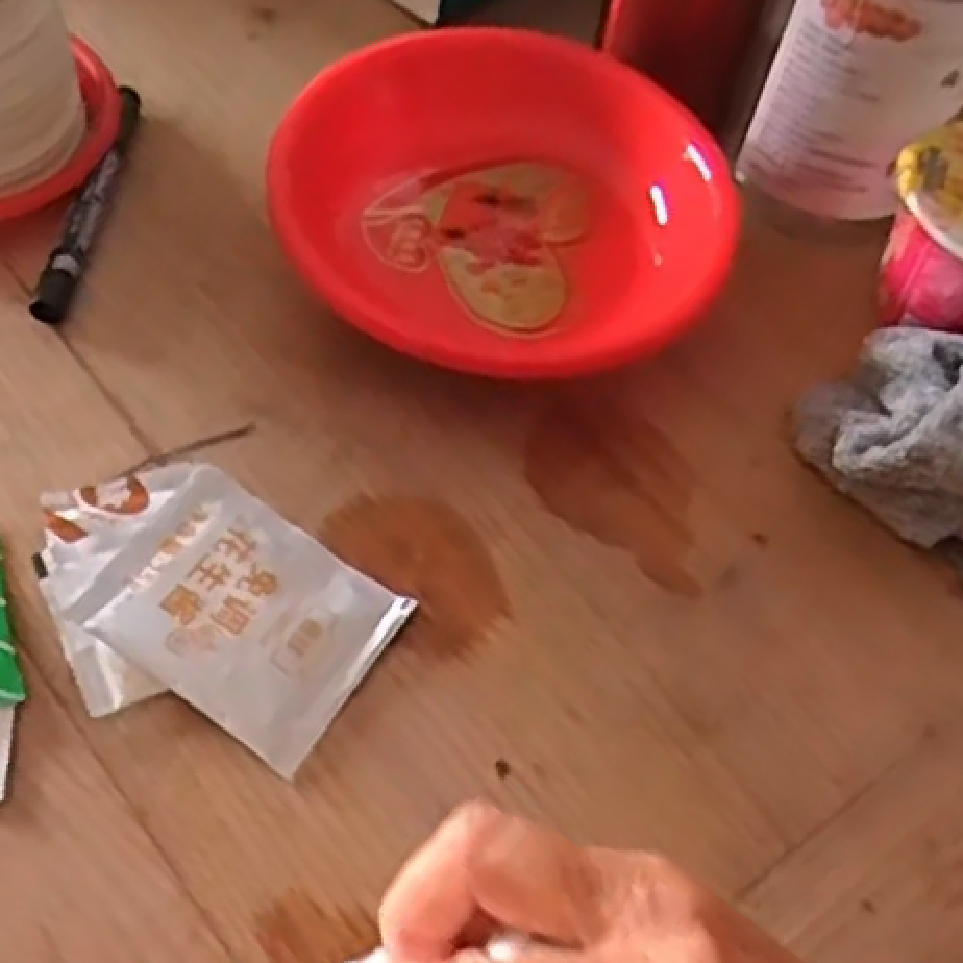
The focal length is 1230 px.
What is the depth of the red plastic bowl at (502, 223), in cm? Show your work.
Edge pixels: (266, 201), (742, 201)
Real size across the view ≈ 20.2 cm
Size in the image = 742 − 266 = 476 px
Distance = focal length × real size / size in the image = 1230 × 20.2 / 476 = 52.2 cm
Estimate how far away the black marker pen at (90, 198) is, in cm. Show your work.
Edge pixels: (138, 92), (41, 321)
Real size across the view ≈ 10.8 cm
Size in the image = √((138 − 41)² + (321 − 92)²) = 249 px
Distance = focal length × real size / size in the image = 1230 × 10.8 / 249 = 53.3 cm
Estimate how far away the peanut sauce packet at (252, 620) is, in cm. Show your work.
Edge pixels: (44, 498), (341, 709)
Real size across the view ≈ 12.9 cm
Size in the image = √((341 − 44)² + (709 − 498)²) = 364 px
Distance = focal length × real size / size in the image = 1230 × 12.9 / 364 = 43.6 cm
